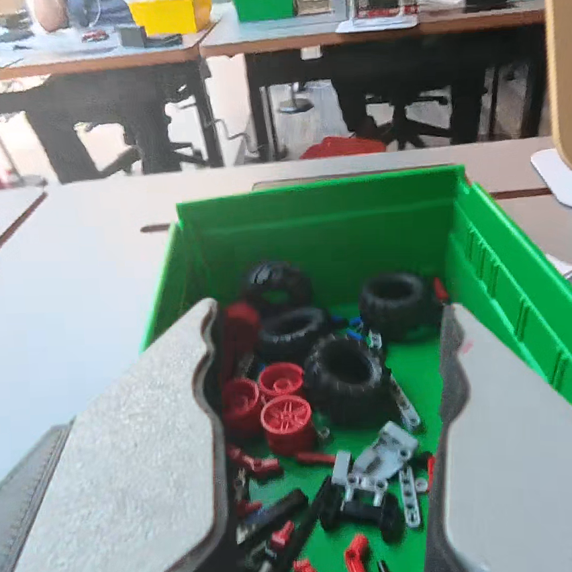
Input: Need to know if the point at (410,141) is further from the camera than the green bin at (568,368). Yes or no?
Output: yes
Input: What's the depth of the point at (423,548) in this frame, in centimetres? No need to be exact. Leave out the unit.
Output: 25
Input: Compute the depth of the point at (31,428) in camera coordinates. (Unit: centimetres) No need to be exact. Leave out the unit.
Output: 38
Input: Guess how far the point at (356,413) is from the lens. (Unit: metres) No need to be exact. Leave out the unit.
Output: 0.32
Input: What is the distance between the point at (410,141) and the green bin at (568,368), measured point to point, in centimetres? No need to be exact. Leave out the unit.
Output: 251
